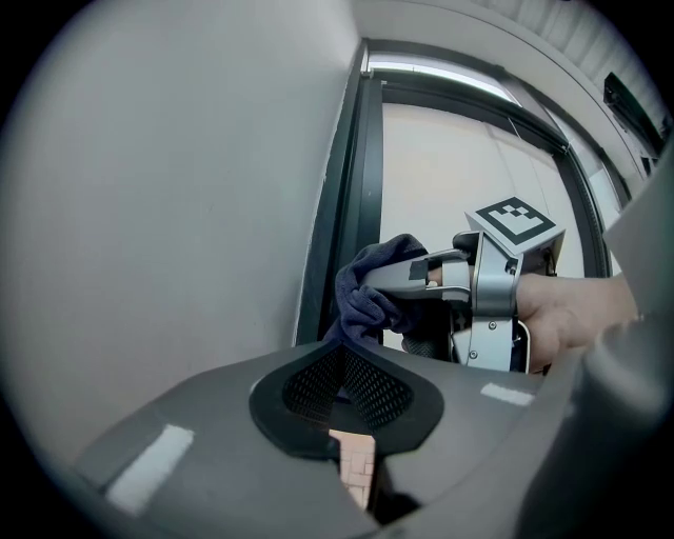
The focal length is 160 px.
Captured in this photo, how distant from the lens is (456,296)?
0.10 m

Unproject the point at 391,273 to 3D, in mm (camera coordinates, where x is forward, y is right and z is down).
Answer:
(143, 49, 6)

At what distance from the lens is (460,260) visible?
109mm

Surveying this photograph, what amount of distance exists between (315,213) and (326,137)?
0.521 feet

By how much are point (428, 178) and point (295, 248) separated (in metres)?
0.34

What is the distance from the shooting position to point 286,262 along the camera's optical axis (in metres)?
0.20

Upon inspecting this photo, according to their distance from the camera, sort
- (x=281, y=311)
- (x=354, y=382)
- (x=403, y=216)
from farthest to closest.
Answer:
(x=403, y=216), (x=281, y=311), (x=354, y=382)

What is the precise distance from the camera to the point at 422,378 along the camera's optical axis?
56mm

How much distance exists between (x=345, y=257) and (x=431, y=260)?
4.75 inches

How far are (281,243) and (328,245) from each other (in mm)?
64

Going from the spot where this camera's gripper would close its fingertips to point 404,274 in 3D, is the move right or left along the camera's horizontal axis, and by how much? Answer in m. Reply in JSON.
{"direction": "right", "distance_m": 0.050}

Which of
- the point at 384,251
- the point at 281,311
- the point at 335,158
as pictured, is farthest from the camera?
the point at 335,158

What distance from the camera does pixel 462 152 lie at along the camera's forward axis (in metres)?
0.31

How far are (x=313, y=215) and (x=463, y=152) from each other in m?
0.46

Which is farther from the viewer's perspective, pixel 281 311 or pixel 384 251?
pixel 281 311

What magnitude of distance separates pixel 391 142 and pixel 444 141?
0.16 meters

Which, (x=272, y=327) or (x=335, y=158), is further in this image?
(x=335, y=158)

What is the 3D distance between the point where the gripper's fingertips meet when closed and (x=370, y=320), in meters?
0.04

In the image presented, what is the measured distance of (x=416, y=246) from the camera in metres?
0.15

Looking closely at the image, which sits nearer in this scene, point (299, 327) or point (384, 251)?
point (384, 251)

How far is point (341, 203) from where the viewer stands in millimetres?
233

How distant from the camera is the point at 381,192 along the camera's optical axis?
0.24 meters

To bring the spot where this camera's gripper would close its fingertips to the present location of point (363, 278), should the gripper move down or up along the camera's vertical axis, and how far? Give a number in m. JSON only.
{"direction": "up", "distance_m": 0.041}

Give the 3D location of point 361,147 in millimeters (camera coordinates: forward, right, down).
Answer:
(249, 43, -218)

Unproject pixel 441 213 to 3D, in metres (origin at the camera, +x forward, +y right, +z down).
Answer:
(0.294, 0.221, -0.114)

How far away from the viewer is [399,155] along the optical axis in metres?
0.33

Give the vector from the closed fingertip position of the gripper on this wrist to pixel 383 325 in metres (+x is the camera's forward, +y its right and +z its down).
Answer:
(0.032, 0.035, 0.003)
